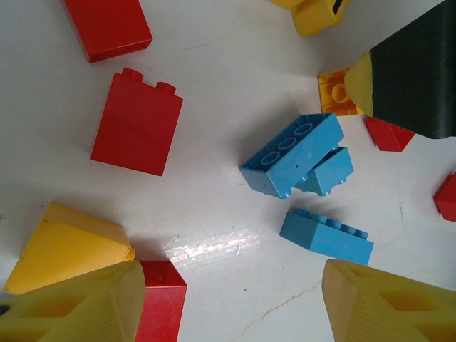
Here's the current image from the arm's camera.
Prompt: Suppose a light puff of air blows the light blue brick at [331, 172] slightly toward the camera's right. Do the light blue brick at [331, 172] and the yellow brick at [72, 244] end up closer together or further apart?
Response: further apart

Prompt: Would shifting the gripper slightly rightward, as seen by the camera, bring it nearer to the light blue brick at [331, 172]?
Response: yes

Prompt: Should someone push the yellow brick at [72, 244] leftward, as the camera sees it, to bring it within the gripper's reach?
Response: no

Prompt: If the only one of the light blue brick at [331, 172] and the yellow brick at [72, 244] left unmoved is the one nearest the lens, is the light blue brick at [331, 172] left unmoved?
Response: no

